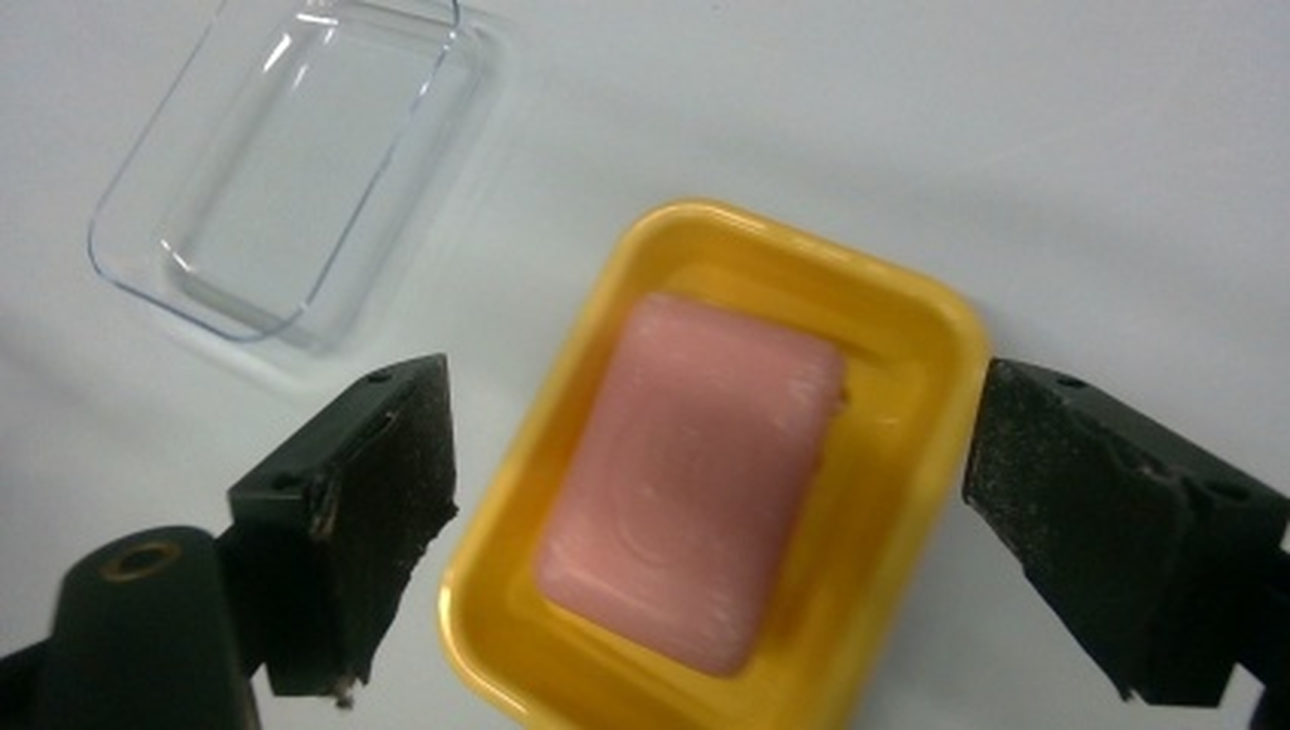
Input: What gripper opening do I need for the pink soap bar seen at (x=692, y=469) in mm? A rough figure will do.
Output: 50 millimeters
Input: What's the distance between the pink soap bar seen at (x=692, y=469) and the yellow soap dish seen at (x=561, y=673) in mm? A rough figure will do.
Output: 62 millimeters
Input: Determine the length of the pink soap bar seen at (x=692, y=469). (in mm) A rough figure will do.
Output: 74 millimeters
